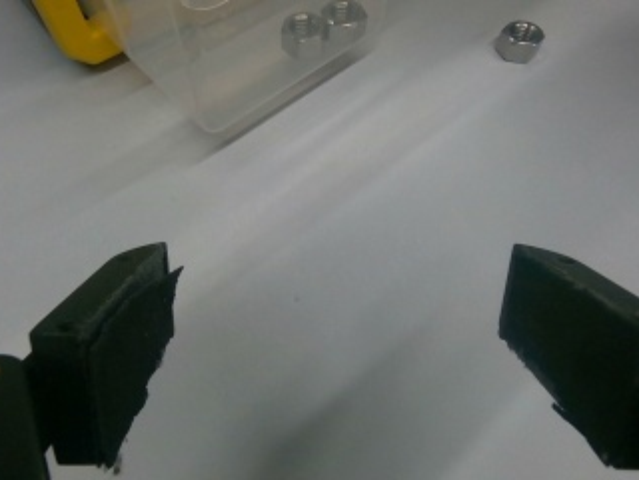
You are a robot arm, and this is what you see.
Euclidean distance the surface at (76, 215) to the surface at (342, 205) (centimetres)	12.6
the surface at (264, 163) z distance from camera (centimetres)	21.6
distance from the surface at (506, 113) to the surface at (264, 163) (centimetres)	13.2
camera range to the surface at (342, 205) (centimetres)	20.5
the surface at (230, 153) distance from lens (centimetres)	21.9
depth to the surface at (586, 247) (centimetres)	19.5
